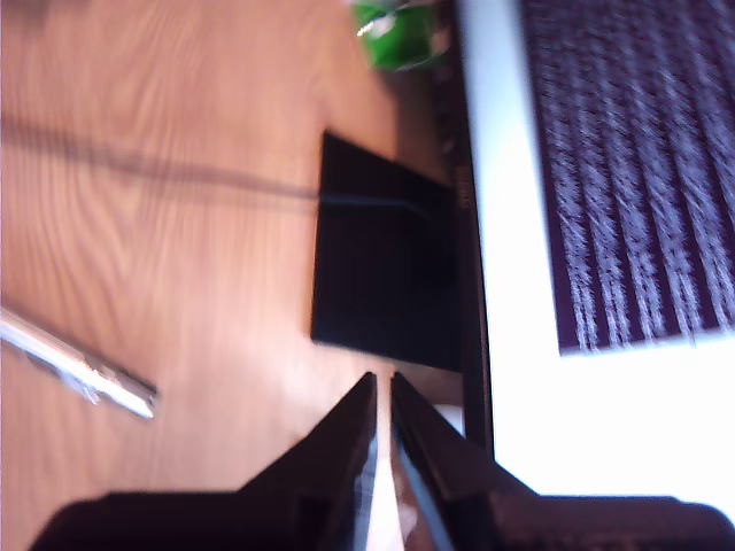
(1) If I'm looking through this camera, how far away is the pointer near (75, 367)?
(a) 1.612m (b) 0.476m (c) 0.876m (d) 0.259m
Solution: d
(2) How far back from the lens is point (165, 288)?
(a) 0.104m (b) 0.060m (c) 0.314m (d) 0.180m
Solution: c
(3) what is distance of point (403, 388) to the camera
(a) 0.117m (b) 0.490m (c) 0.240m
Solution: a
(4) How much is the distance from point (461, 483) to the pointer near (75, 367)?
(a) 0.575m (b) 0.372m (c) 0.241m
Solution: c
